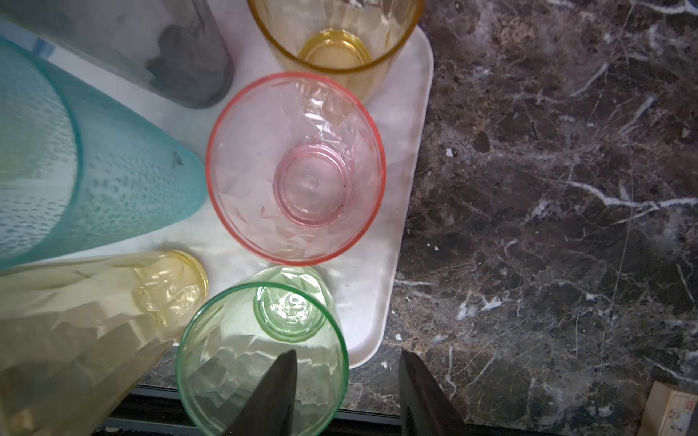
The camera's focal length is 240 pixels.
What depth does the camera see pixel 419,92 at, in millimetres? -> Roughly 202 millimetres from the viewpoint.
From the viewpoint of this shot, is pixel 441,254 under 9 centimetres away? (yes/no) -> no
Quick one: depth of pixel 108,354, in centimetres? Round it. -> Close to 11 centimetres.
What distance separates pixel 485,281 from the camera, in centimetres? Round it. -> It's roughly 22 centimetres from the lens.
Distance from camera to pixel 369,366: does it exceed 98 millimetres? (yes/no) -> yes
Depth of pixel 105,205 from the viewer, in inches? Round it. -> Around 4 inches.
